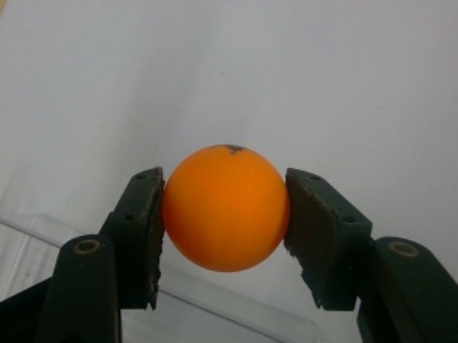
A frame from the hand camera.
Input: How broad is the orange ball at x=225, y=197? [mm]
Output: 33 mm
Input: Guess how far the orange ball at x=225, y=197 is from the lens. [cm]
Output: The orange ball at x=225, y=197 sits about 7.7 cm away.
